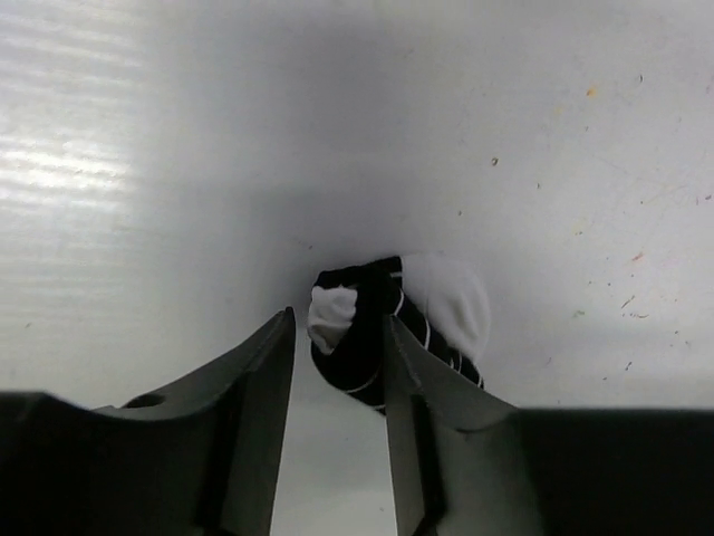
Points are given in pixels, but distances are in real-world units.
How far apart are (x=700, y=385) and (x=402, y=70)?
0.973 ft

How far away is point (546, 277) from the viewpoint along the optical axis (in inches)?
7.88

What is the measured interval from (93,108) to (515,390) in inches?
8.86

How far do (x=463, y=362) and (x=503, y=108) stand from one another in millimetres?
106

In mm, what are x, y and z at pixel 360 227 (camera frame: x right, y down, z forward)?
(2, -16, 162)

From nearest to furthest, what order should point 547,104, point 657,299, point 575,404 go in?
1. point 547,104
2. point 657,299
3. point 575,404

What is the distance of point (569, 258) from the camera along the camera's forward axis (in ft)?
0.65

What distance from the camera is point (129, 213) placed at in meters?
0.14

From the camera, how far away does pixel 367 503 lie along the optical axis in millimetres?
248

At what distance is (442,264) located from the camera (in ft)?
0.59

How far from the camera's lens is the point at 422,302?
179 millimetres

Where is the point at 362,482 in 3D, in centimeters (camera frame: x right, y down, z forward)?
(0.4, 11.6, 23.7)

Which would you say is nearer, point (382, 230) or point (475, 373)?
point (382, 230)

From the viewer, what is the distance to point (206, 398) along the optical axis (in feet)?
0.25

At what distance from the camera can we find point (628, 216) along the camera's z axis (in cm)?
19.6

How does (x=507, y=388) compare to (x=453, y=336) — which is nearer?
(x=453, y=336)

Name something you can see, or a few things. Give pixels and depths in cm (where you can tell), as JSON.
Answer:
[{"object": "black sock", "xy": [385, 318]}, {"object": "table", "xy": [580, 146], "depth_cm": 17.1}]

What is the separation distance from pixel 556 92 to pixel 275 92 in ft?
0.33
